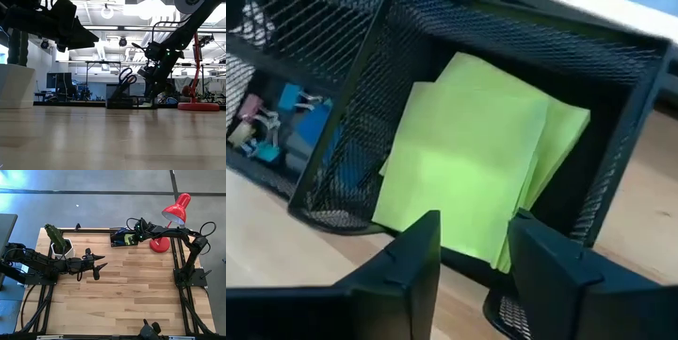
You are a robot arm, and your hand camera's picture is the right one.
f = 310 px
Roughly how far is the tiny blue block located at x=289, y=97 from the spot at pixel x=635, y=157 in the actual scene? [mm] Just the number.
188
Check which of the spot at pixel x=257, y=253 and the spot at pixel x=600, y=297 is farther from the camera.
spot at pixel x=257, y=253
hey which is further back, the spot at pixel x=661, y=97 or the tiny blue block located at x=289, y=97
tiny blue block located at x=289, y=97
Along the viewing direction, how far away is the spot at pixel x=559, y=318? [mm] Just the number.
69
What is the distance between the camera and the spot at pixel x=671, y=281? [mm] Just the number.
127
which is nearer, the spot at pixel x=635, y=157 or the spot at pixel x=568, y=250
spot at pixel x=568, y=250
